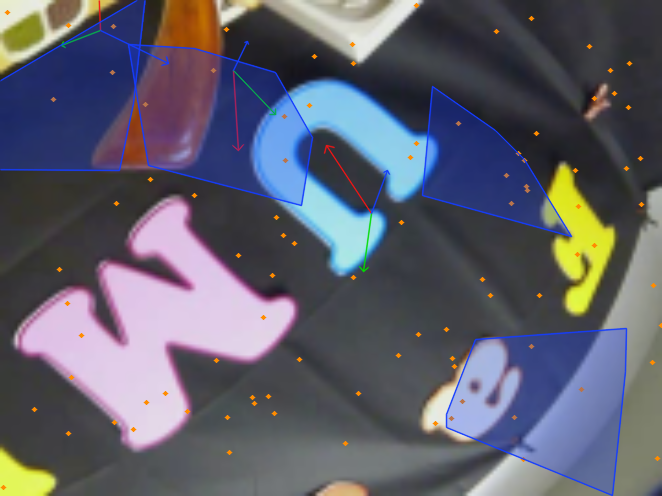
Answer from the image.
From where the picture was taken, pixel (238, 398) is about 63.3 cm away.
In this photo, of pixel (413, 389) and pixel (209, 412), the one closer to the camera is pixel (209, 412).
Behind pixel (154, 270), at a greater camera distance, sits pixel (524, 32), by 12.8 cm.
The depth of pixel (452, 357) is 79.0 cm.
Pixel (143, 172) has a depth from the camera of 58.9 cm.
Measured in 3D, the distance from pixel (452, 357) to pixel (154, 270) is 58.6 cm.
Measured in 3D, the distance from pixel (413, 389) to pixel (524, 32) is 81.5 cm.
